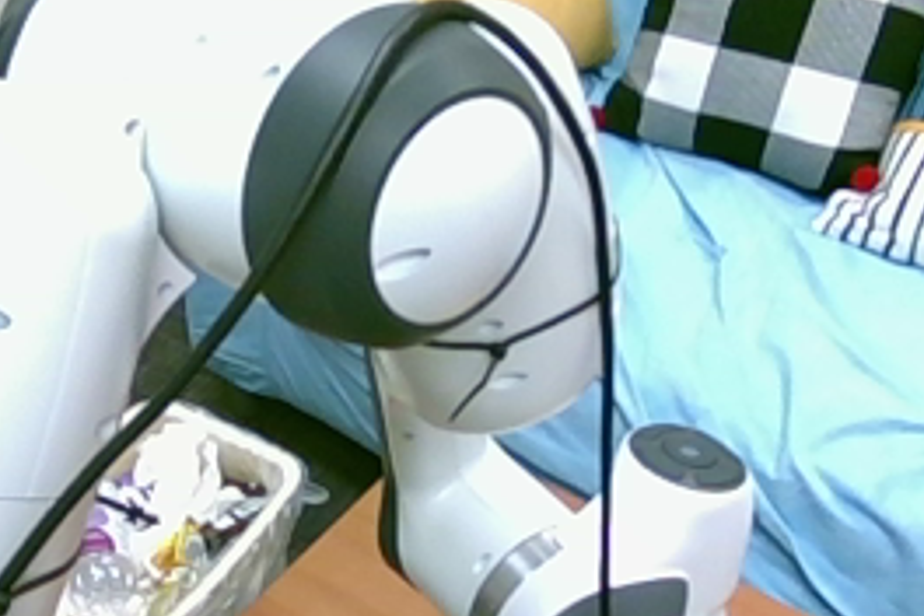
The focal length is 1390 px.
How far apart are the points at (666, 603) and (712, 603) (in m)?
0.070
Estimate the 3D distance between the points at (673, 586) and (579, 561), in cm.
5.6
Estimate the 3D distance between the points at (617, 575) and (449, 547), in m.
0.098
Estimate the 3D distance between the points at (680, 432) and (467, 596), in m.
0.154
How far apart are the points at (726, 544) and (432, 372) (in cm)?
26.6
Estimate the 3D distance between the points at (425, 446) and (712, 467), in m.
0.160
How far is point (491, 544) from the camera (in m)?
0.775
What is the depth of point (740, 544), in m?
0.791
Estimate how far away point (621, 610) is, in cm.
73.8
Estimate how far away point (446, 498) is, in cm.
79.6
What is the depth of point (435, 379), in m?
0.603
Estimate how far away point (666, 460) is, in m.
0.763
